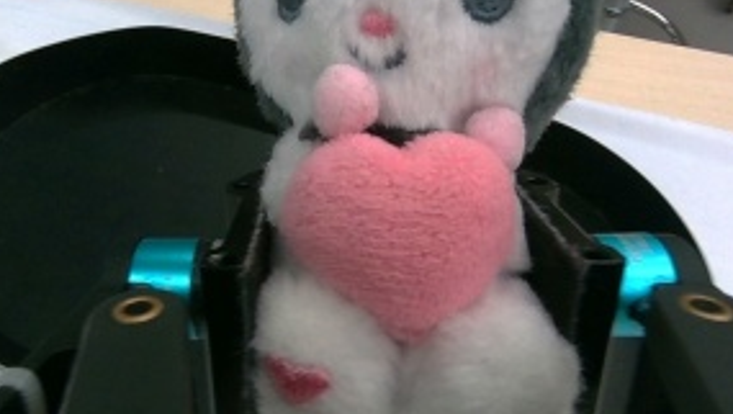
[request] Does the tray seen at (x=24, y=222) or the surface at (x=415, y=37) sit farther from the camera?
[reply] The tray seen at (x=24, y=222) is the farther one.
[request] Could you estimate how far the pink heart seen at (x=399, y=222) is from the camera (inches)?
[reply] I'd say 2.7 inches.
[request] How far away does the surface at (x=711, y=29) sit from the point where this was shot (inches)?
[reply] It's roughly 52.1 inches from the lens.
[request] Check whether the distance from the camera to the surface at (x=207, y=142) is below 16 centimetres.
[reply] No.
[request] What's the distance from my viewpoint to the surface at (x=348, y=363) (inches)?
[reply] That's 2.8 inches.
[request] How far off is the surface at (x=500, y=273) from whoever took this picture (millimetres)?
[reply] 81 millimetres.
